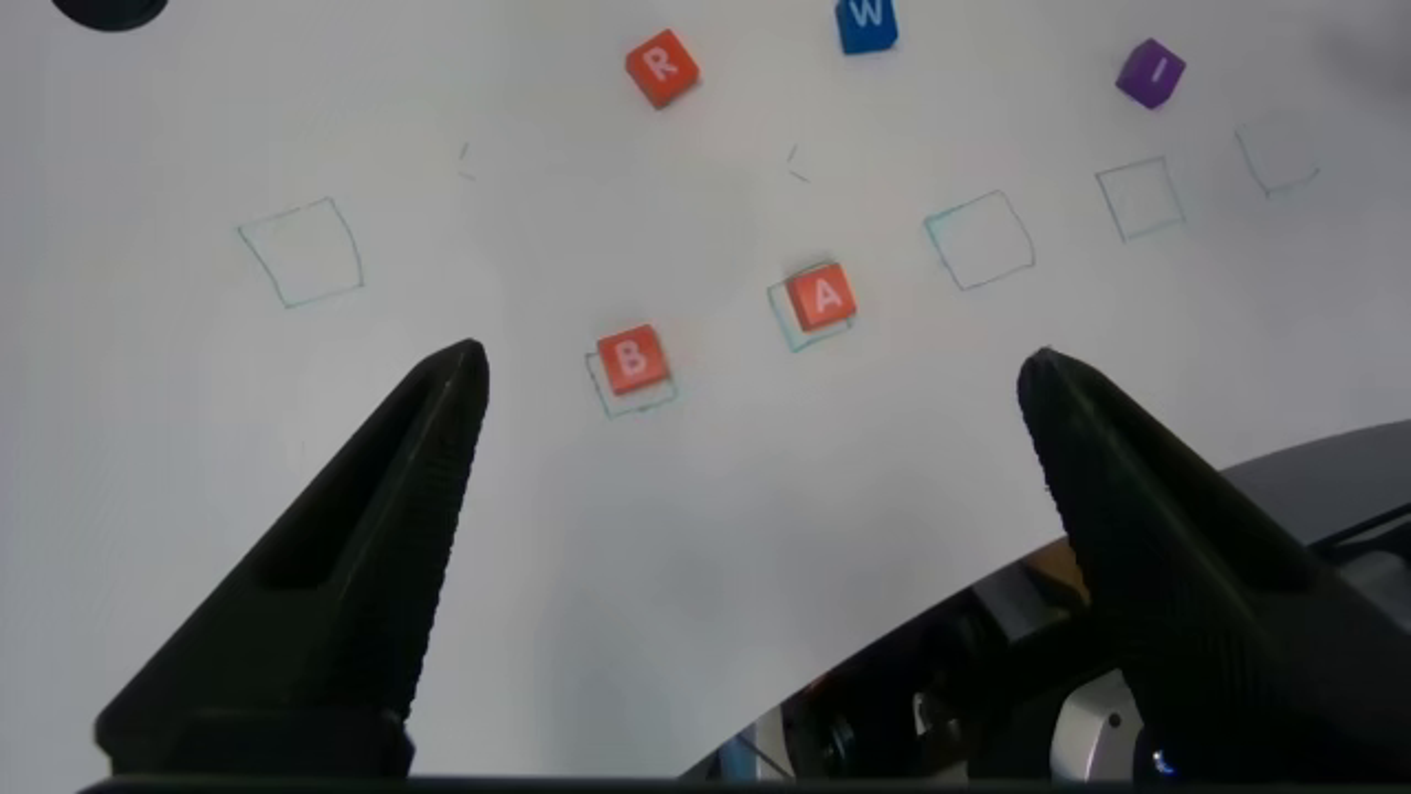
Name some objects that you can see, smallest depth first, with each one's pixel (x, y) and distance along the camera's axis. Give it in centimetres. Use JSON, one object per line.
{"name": "orange letter cube", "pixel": [631, 360], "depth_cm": 37.7}
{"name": "orange letter cube", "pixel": [660, 67], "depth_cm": 38.9}
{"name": "orange letter cube", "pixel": [821, 296], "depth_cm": 39.6}
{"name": "purple letter cube", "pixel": [1149, 76], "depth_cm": 43.9}

